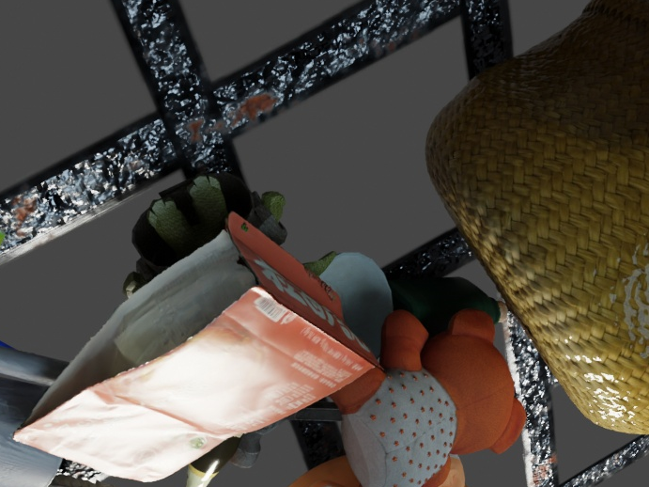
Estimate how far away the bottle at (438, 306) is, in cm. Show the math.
Opposite edges: (395, 309), (497, 301)
Physical size ≈ 9.7 cm
Apparent size = √((497 − 395)² + (309 − 301)²) = 102 px
Focal length ≈ 860 px
Depth = focal length × physical size ÷ apparent size = 860 × 9.7 ÷ 102 = 81.8 cm
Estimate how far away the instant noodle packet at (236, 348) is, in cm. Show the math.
Opposite edges: (307, 271), (105, 475)
Physical size ≈ 20.7 cm
Apparent size = √((307 − 105)² + (475 − 271)²) = 287 px
Depth = focal length × physical size ÷ apparent size = 860 × 20.7 ÷ 287 = 62.0 cm
